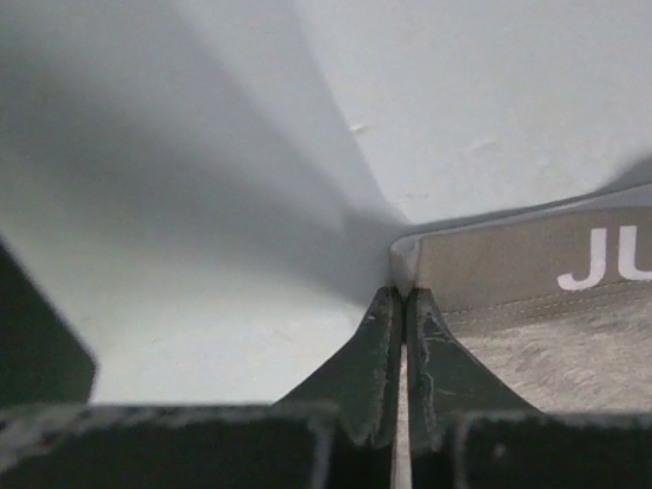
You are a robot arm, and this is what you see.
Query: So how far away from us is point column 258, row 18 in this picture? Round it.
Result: 0.12 m
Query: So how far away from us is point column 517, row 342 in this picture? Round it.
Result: 0.16 m
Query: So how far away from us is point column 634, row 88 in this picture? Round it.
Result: 0.13 m
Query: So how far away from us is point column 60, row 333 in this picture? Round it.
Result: 0.14 m
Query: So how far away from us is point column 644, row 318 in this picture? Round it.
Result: 0.16 m
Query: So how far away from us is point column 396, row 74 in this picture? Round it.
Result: 0.12 m
